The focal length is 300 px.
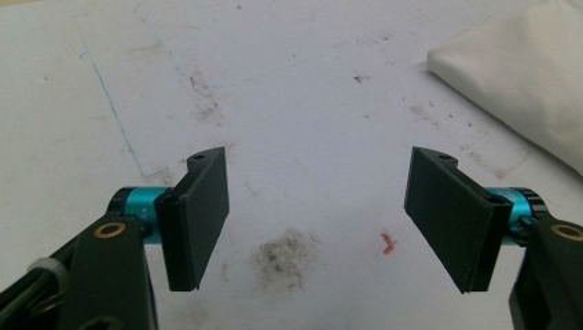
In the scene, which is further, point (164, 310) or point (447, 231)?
point (164, 310)

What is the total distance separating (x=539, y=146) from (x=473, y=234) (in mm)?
174

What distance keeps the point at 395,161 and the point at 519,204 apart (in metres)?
0.11

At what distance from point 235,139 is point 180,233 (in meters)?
0.12

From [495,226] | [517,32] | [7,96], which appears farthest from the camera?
[517,32]

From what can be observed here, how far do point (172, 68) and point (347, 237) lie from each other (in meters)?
0.18

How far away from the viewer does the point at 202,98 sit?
0.21m

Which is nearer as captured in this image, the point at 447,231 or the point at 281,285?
the point at 447,231

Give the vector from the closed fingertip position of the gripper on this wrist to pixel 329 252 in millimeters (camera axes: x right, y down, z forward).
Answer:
(9, 41, 35)

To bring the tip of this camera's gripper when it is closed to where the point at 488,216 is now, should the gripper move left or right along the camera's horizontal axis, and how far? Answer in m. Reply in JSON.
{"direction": "right", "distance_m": 0.037}

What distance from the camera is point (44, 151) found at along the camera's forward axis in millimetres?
174

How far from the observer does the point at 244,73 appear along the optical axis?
0.23 metres

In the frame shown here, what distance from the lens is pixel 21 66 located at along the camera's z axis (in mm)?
221

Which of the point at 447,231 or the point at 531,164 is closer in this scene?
the point at 447,231

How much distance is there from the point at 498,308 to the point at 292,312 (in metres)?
0.10

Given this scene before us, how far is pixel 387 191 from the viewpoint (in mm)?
172

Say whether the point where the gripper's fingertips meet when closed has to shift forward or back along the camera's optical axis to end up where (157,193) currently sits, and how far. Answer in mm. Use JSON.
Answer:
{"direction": "back", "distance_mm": 30}

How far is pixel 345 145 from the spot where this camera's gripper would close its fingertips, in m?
0.09

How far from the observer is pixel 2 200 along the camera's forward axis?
153 millimetres

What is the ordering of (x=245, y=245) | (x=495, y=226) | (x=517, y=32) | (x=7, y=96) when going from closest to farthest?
(x=495, y=226)
(x=245, y=245)
(x=7, y=96)
(x=517, y=32)

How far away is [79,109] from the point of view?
0.20 m

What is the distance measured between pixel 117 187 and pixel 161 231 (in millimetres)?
109

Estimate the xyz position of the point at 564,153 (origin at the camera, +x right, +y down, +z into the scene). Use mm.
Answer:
(172, -7, 186)

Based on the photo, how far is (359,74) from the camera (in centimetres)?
24.2

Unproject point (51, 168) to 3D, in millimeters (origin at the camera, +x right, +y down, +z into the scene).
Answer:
(-136, 2, 167)

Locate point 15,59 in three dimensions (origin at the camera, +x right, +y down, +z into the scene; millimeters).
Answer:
(-210, -80, 226)

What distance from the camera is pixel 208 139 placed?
0.19 m
